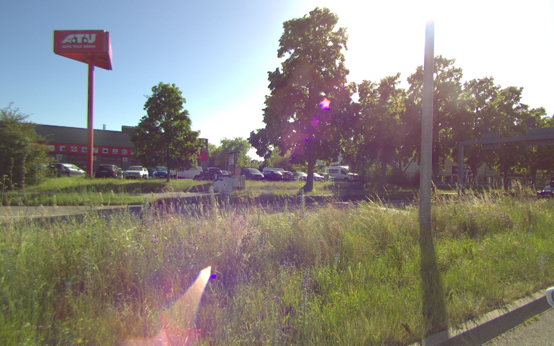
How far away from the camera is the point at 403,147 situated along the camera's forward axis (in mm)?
36357

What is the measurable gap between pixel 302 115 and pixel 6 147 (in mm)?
23022

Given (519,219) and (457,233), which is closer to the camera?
(457,233)

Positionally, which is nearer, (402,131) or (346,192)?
(346,192)

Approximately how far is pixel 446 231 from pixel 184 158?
2461cm

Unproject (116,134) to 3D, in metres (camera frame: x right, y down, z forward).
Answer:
(-27.03, -6.25, 49.21)

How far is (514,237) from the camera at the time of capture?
5663mm

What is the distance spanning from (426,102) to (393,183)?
37.1 meters

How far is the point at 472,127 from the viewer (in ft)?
135

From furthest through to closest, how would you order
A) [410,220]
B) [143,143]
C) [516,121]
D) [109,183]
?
[516,121], [143,143], [109,183], [410,220]

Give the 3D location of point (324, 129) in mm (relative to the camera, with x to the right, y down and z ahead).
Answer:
(4209, -3754, 25872)

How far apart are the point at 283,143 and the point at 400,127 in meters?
11.4

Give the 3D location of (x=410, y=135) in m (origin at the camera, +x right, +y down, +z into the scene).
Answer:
(13.55, -3.68, 29.42)

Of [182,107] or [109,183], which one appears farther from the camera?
[182,107]

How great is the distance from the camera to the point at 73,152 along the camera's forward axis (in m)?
53.8

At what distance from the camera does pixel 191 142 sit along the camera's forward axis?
2597cm

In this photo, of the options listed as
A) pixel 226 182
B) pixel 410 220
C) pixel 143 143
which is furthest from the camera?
pixel 143 143

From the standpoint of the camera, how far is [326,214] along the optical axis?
5556 mm

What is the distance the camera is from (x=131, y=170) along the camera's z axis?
28.7 metres

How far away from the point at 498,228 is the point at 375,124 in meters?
23.0

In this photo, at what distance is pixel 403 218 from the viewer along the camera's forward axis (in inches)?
229

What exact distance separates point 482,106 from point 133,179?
46.7 meters

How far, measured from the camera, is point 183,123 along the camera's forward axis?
26.1 m
